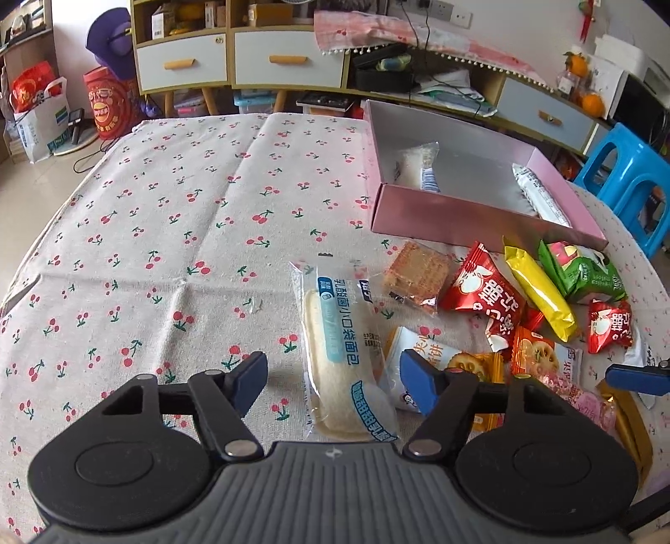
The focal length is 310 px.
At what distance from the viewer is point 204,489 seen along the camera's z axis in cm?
4.6

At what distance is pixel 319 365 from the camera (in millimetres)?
146

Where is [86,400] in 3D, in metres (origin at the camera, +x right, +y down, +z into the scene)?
(-0.147, 0.069, 0.134)

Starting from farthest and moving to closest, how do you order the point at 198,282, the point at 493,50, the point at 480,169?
the point at 493,50 → the point at 480,169 → the point at 198,282

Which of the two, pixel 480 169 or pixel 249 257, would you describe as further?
pixel 480 169

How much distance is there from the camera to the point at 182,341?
16.9 cm

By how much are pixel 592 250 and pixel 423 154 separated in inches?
7.31

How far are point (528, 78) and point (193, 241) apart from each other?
1.172m

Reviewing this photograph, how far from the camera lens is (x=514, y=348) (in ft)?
0.575

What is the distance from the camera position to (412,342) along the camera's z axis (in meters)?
0.172

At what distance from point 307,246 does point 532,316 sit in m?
0.171

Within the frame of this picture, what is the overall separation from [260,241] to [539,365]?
0.700 ft

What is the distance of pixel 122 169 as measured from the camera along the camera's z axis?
28.0cm

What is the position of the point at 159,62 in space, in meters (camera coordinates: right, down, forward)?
(-0.618, -0.795, 0.770)

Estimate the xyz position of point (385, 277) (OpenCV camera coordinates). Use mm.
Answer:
(34, -4, 194)

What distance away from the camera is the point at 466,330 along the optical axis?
0.192 m

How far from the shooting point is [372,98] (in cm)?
96.6

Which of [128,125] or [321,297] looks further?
[128,125]

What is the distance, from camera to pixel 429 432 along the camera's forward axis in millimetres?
66

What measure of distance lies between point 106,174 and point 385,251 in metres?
0.321

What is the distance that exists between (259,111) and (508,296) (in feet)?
3.668

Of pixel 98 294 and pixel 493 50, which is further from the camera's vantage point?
pixel 493 50

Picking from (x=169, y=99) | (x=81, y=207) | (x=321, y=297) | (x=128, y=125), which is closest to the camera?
(x=321, y=297)
